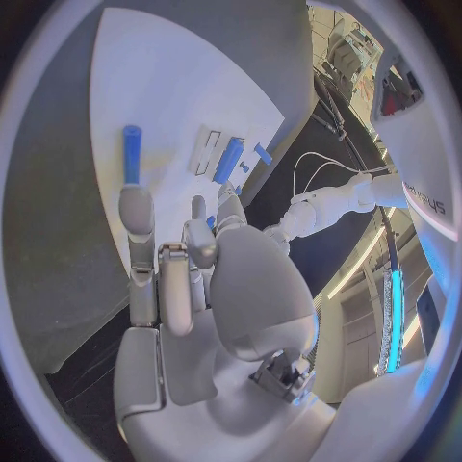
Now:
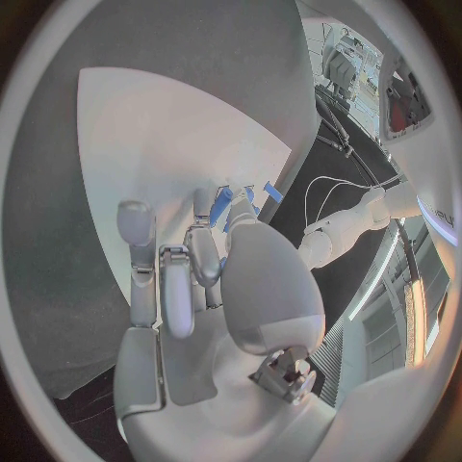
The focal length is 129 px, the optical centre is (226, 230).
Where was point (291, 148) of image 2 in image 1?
[284, 116]
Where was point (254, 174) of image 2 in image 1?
[247, 131]
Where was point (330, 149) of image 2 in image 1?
[324, 130]
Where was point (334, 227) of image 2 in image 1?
[320, 201]
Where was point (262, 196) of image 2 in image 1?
[253, 157]
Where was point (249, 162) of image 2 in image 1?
[244, 118]
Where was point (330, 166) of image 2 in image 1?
[322, 144]
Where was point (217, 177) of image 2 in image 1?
[213, 124]
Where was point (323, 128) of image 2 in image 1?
[320, 108]
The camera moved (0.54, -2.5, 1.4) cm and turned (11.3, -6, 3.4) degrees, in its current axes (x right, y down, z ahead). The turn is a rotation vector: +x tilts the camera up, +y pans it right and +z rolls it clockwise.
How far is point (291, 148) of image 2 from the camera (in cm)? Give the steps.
In image 1: (284, 116)
Lens distortion: too large to triangulate
Depth ≈ 28.3 cm
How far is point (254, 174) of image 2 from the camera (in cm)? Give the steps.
In image 1: (247, 131)
Lens distortion: too large to triangulate
Depth ≈ 20.2 cm
